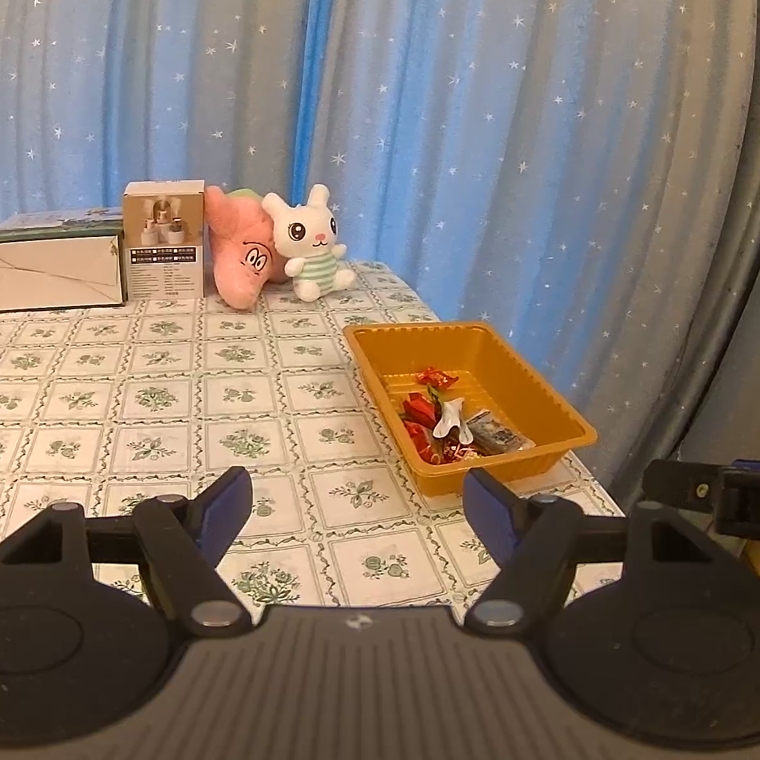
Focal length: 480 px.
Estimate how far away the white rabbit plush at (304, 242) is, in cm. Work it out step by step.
Actual size ≈ 10.2 cm
Edge pixels: (277, 251), (336, 232)
Apparent size = sqrt((336 - 277)^2 + (251 - 232)^2) = 62 px
Depth = focal length * actual size / apparent size = 480 * 10.2 / 62 = 79.0 cm
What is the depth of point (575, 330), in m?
1.198
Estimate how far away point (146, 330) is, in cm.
65.3
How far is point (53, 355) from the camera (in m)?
0.565
